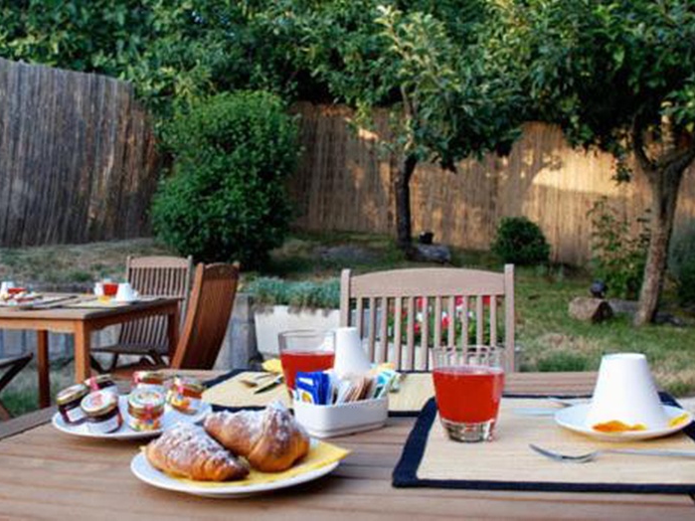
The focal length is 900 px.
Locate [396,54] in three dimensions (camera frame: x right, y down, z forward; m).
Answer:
(0.42, -1.80, 7.88)

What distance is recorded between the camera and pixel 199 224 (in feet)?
22.7

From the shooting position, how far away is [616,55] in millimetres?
5655

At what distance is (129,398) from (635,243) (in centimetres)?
832

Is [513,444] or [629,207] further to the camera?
[629,207]

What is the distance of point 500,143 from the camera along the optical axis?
23.3ft

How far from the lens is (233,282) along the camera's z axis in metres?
3.92

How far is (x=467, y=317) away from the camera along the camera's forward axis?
256cm

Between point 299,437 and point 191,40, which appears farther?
point 191,40

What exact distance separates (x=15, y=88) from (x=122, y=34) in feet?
7.59

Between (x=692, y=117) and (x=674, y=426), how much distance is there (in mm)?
4904

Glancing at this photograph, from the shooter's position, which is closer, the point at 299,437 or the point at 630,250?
the point at 299,437

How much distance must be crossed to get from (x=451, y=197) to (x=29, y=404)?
696cm

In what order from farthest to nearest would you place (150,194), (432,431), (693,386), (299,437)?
1. (150,194)
2. (693,386)
3. (432,431)
4. (299,437)

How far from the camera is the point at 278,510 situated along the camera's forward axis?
1054mm

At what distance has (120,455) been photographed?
1315 mm

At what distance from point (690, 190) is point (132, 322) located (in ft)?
23.3

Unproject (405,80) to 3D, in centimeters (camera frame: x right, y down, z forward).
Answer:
(47, -148, 740)

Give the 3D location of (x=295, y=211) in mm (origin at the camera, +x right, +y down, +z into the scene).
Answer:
(-616, -586, 10712)

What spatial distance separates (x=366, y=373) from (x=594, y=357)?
4.42m

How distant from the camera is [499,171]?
422 inches

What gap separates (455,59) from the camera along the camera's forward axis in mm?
7061

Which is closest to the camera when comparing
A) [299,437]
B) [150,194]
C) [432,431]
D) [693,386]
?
[299,437]
